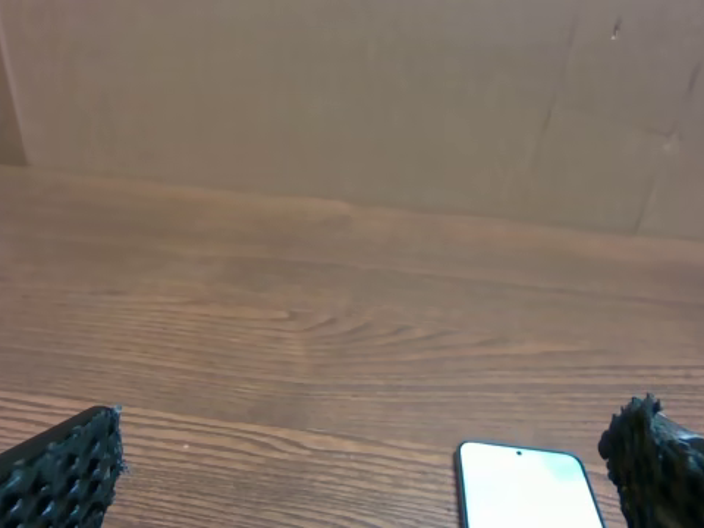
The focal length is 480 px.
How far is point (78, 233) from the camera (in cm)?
49.7
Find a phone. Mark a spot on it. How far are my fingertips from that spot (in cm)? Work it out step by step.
Where the fingertips would meet: pixel (347, 433), depth ≈ 9.5 cm
Phone: pixel (524, 489), depth ≈ 26.6 cm
Ahead = object depth − fingertip depth = 26.6 − 9.5 = 17.1 cm
Right of the fingertips ≈ 9.8 cm
Down from the fingertips ≈ 9.2 cm
Distance = √(ahead² + right² + down²) = √(17.1² + 9.8² + 9.2²) = 21.8 cm
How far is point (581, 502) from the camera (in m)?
0.262
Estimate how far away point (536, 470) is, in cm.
27.8
